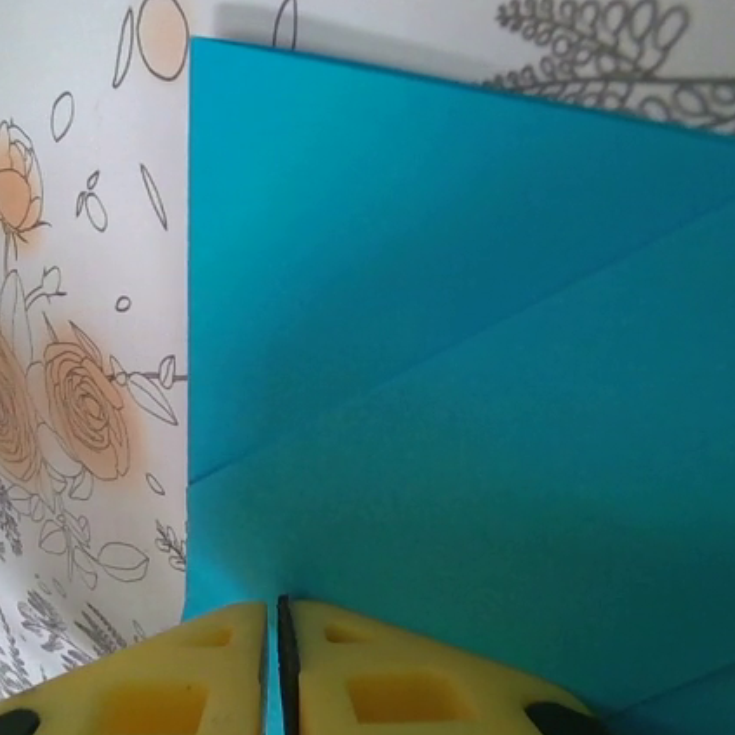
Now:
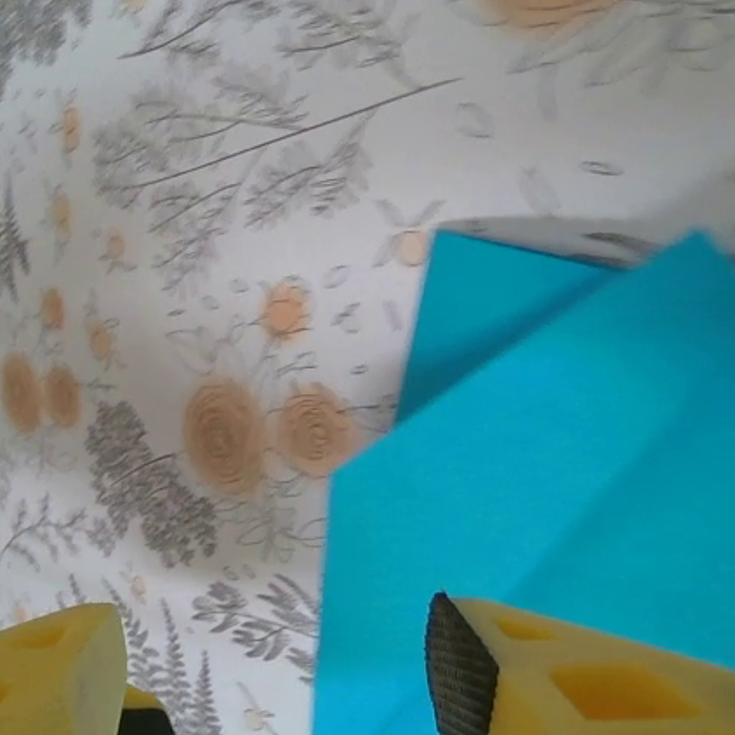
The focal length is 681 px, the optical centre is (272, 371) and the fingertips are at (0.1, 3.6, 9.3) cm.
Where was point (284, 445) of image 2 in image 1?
[56, 421]
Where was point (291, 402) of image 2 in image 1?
[50, 352]
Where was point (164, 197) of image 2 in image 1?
out of view
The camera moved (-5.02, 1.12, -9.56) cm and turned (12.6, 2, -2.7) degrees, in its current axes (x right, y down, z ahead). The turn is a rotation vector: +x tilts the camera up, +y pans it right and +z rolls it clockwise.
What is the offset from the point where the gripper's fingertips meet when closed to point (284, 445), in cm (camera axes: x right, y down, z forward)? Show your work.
Match in image 1: (56, 421)
Lens distortion: small
Corrected for the turn = (56, 421) rotated by (-12.6, -2, 2.7) degrees = (14, 567)
Disparity in x = 14 - 284 = -270 px
Pixels from centre = 14 - 272 = -258 px
Depth = (focal length * move right - pixels from centre * move ahead) / disparity = (681 * (-5.02) - (-258) * (-9.56)) / (-270) = (-3418.62 - 2466.48) / (-270) = -5885.1 / (-270) = 21.8 cm
Right of the camera = (x - centre x) * depth / focal length = (284 - 272) * 21.8 / 681 = 0.4 cm
Down from the camera = (y - centre y) * depth / focal length = (445 - 371) * 21.8 / 681 = 2.4 cm
From the fingertips = (right, down, depth) - fingertips = (0.4, 2.4, 21.8) - (0.1, 3.6, 9.3) = (0.3, -1.2, 12.5) cm
Would the fingertips close on that exact spot? no
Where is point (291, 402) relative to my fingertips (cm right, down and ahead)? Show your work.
Match in image 1: (50, 352)
Lens distortion: small
Corrected for the turn = (50, 352) rotated by (-12.6, -2, 2.7) degrees = (17, 493)
Disparity in x = 17 - 291 = -274 px
Pixels from centre = 17 - 272 = -255 px
Depth = (focal length * move right - pixels from centre * move ahead) / disparity = (681 * (-5.02) - (-255) * (-9.56)) / (-274) = (-3418.62 - 2437.8) / (-274) = -5856.42 / (-274) = 21.4 cm
Right of the camera = (x - centre x) * depth / focal length = (291 - 272) * 21.4 / 681 = 0.6 cm
Down from the camera = (y - centre y) * depth / focal length = (402 - 371) * 21.4 / 681 = 1.0 cm
From the fingertips = (right, down, depth) - fingertips = (0.6, 1.0, 21.4) - (0.1, 3.6, 9.3) = (0.5, -2.6, 12.1) cm
Would the fingertips close on that exact spot? no
